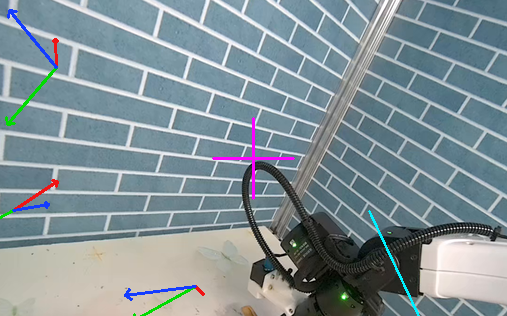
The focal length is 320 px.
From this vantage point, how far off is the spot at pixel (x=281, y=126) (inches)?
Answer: I'd estimate 29.6in.
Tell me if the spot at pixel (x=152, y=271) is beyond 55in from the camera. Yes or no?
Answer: No
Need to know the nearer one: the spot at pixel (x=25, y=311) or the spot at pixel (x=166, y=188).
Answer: The spot at pixel (x=25, y=311), by the look of it.
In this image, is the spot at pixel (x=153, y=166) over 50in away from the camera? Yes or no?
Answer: No
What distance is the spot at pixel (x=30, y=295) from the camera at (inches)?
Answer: The camera is 17.0in from the spot at pixel (x=30, y=295).
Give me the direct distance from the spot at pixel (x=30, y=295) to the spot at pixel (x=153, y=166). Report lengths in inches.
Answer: Around 10.1in.
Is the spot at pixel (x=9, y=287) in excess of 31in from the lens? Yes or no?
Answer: No
